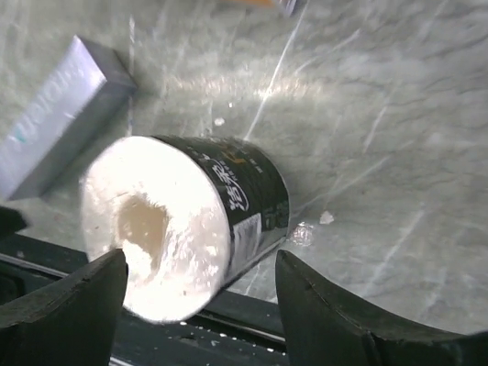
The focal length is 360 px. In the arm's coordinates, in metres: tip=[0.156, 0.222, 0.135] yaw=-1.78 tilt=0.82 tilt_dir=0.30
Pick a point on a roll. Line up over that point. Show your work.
Roll: at (194, 208)
Where the gripper would land: (233, 242)
Offset right in the picture ≈ -0.016 m
Offset up in the picture ≈ 0.017 m
Picture right, in the arm's axes = (cos(yaw), sin(yaw)) = (cos(-1.78), sin(-1.78)) = (-0.208, -0.978)
Picture up, in the arm's axes = (-sin(yaw), cos(yaw)) = (0.978, -0.208)
Move = offset right × picture right + offset up × picture up = -0.016 × (-0.208, -0.978) + 0.017 × (0.978, -0.208) = (0.020, 0.012) m
Goal = tip + move = (0.156, 0.222) + (0.020, 0.012) = (0.176, 0.234) m
Length of the move = √(0.020² + 0.012²) = 0.023 m
Lined up before moving (within 0.02 m)? 0.023 ≥ 0.02, so no
